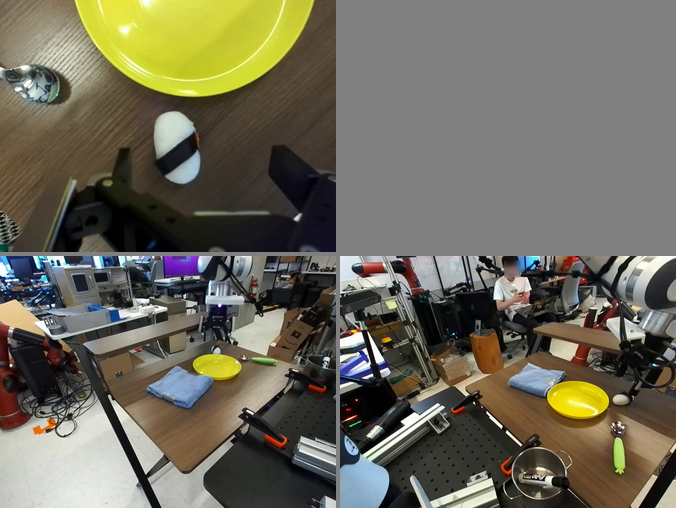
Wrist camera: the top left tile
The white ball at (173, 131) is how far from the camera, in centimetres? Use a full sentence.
In this image, the depth of the white ball at (173, 131) is roughly 18.8 cm.
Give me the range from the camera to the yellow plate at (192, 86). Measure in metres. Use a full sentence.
The yellow plate at (192, 86) lies at roughly 0.202 m from the camera.
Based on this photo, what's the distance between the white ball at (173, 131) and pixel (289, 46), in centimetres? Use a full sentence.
The vector from the white ball at (173, 131) to pixel (289, 46) has a length of 10.8 cm.
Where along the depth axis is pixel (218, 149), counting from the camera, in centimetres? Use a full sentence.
In camera coordinates, pixel (218, 149) has a depth of 21.9 cm.
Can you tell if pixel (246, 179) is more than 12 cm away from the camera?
Yes.
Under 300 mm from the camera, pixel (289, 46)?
Yes.
